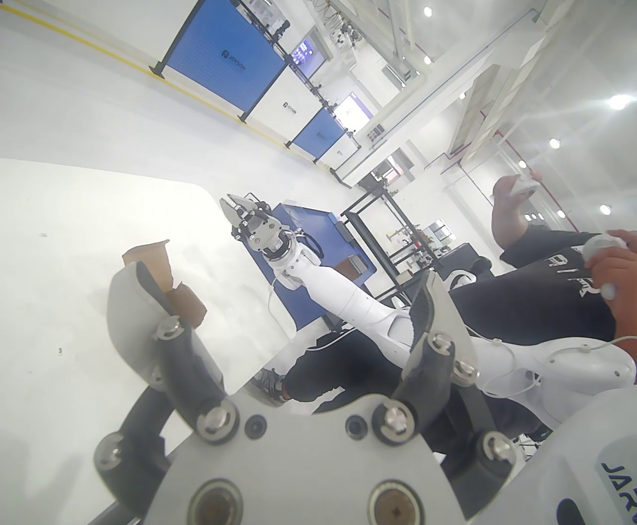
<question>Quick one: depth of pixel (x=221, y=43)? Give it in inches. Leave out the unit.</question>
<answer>103.6</answer>
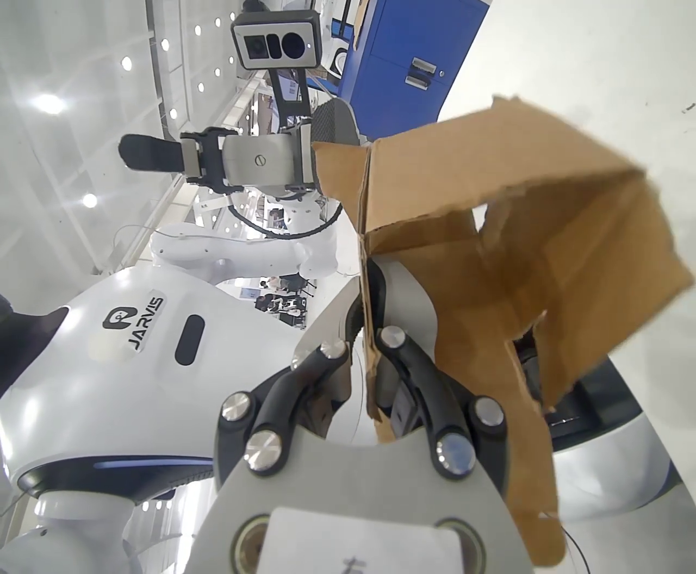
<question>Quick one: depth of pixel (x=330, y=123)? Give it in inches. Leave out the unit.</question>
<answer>6.4</answer>
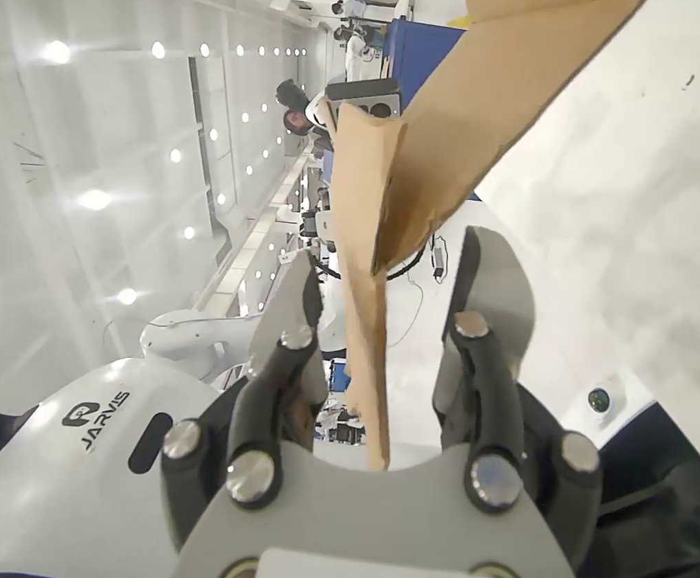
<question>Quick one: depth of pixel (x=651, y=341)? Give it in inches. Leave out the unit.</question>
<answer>9.3</answer>
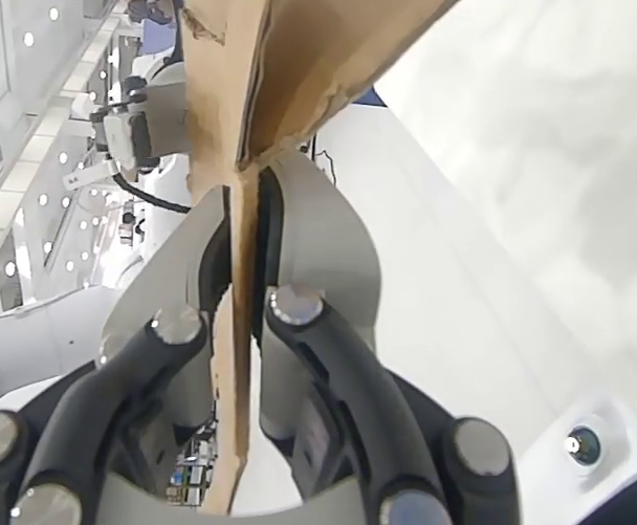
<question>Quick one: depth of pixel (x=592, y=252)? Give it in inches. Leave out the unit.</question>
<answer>13.1</answer>
